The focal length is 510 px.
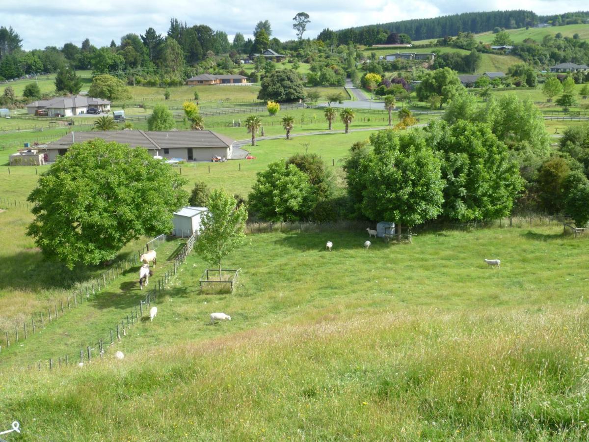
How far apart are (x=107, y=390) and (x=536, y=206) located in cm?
4233

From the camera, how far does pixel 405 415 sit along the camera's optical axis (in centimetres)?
887

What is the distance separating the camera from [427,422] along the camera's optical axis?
869 centimetres

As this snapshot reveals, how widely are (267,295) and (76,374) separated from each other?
1613cm

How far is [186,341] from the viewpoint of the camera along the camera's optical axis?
2222 cm

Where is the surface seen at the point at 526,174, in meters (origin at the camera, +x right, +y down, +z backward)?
(21.16, -4.28, -46.22)

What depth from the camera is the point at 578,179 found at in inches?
1608

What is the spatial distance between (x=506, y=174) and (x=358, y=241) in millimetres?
13774

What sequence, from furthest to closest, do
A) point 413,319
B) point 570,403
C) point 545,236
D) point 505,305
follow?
point 545,236 → point 505,305 → point 413,319 → point 570,403

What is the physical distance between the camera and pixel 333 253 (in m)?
37.1

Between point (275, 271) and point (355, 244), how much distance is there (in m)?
8.26

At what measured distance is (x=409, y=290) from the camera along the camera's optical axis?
28.5m

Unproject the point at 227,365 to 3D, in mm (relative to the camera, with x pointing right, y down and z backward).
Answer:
(-1651, 3550, -12484)

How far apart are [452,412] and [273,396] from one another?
11.9 ft

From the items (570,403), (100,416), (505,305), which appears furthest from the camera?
(505,305)

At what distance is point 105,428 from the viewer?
32.9 feet

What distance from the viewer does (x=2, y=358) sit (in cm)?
2314

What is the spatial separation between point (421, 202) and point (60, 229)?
25.1 meters

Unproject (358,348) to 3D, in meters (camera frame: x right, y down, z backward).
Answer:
(1.65, 3.30, -13.09)

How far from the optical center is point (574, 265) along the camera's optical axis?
31.1 meters

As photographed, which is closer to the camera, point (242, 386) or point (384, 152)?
point (242, 386)

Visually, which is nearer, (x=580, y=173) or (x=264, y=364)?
(x=264, y=364)

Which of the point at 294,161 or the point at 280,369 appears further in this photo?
the point at 294,161
